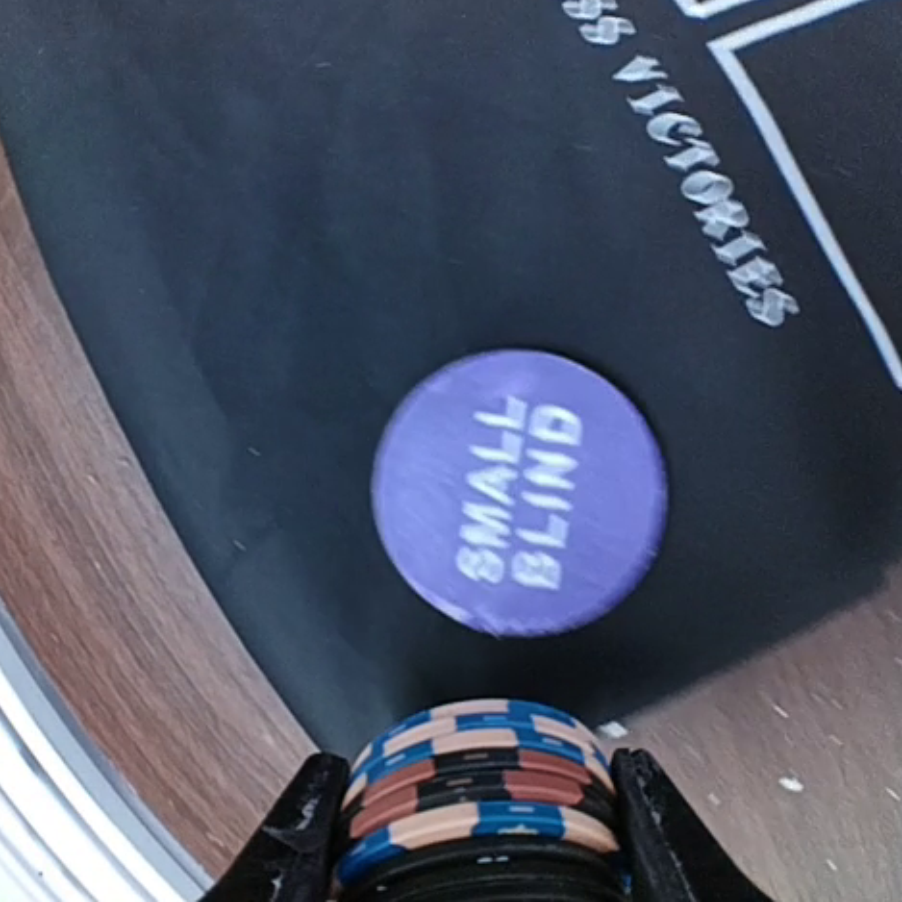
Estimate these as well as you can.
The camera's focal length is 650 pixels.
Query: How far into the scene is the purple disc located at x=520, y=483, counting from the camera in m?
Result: approximately 0.110 m
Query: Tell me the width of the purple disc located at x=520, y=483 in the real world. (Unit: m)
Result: approximately 0.050 m
